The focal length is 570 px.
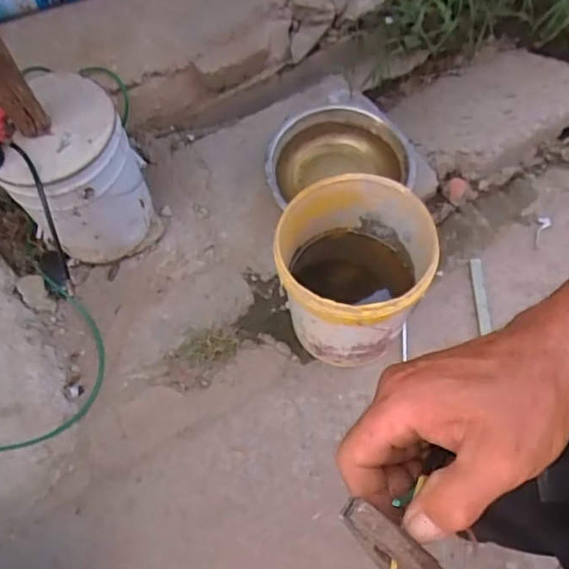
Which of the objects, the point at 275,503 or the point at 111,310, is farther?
the point at 111,310

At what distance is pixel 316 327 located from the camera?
1.223 meters

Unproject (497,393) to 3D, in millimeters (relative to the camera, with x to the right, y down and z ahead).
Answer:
(96, 50, 263)

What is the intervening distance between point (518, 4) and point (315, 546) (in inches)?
67.11

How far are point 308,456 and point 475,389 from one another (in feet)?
3.593

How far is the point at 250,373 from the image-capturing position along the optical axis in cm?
139.0

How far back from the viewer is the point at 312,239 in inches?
53.11

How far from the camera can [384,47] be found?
186.2 centimetres

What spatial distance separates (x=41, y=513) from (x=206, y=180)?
938 millimetres

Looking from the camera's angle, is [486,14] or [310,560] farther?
[486,14]

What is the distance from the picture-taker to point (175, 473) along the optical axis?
1.294 metres

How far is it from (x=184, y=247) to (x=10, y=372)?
534mm

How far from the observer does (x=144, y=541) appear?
122.9 centimetres

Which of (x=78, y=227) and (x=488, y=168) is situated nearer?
(x=78, y=227)

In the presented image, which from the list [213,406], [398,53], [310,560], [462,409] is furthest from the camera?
[398,53]

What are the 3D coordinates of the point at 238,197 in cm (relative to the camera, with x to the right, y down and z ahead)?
(-12.9, -24.1, 160.7)

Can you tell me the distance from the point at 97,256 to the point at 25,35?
63.8cm

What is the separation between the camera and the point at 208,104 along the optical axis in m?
1.710

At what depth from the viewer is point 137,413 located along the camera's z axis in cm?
133.5

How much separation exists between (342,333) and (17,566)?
86.4 cm

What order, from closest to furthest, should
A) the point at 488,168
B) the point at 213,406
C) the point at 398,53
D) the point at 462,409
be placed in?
the point at 462,409, the point at 213,406, the point at 488,168, the point at 398,53

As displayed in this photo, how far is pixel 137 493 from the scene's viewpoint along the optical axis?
1271 mm

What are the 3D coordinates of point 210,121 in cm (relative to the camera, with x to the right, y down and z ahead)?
(-22.5, -49.4, 175.5)
